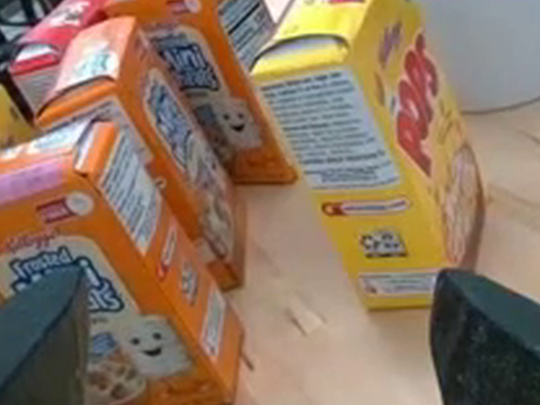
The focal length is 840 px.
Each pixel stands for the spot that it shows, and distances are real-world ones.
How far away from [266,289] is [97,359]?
0.095 metres

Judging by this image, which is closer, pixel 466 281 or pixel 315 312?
pixel 466 281

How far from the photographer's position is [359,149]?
0.993ft

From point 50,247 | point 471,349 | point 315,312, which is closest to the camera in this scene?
point 471,349

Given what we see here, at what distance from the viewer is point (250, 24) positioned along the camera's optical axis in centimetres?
44.4

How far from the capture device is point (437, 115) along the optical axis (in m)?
0.344

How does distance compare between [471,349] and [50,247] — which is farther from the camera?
[50,247]

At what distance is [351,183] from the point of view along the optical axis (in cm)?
31.4

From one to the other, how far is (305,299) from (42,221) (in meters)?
0.134

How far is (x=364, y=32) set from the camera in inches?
11.52

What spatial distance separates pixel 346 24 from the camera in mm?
288

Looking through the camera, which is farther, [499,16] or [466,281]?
[499,16]

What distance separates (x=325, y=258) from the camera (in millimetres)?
402

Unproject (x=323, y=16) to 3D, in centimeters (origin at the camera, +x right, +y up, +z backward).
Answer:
(1.8, 6.5, -29.4)

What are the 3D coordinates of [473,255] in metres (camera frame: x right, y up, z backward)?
(0.083, -0.022, -0.360)

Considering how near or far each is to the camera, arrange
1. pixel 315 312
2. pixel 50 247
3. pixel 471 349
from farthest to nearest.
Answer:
pixel 315 312 > pixel 50 247 > pixel 471 349

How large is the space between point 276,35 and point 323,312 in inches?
5.23

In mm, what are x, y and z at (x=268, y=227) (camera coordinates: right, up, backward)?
(-2, -12, -441)

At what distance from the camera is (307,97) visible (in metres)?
0.294

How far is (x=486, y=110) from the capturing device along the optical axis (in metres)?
0.440

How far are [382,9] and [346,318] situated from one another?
131 mm

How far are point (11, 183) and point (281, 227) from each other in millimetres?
172

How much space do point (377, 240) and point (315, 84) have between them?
7.3 cm
